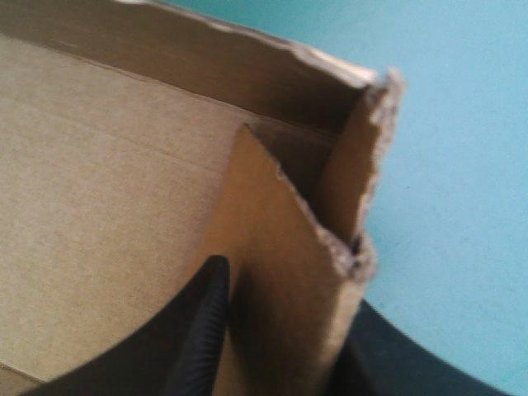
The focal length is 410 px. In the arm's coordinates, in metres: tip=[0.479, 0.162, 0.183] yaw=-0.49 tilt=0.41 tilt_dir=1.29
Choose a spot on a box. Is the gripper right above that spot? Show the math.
Box: pixel (136, 106)
Spot straight below the gripper: (279, 249)
Gap right in the picture ~ -0.071 m
Gap up in the picture ~ 0.070 m
Picture right, in the arm's axes = (cos(yaw), sin(yaw)) = (cos(-0.49), sin(-0.49)) = (0.882, -0.471)
Picture up, in the arm's axes = (-sin(yaw), cos(yaw)) = (0.471, 0.882)
Move = gap right * picture right + gap up * picture up = -0.071 * (0.882, -0.471) + 0.070 * (0.471, 0.882) = (-0.030, 0.095) m
Goal = tip + move = (0.479, 0.162) + (-0.030, 0.095) = (0.449, 0.257) m
Distance to move = sqrt((-0.030)**2 + 0.095**2) = 0.100 m
Lined up (within 0.02 m)? 0.100 >= 0.02, so no
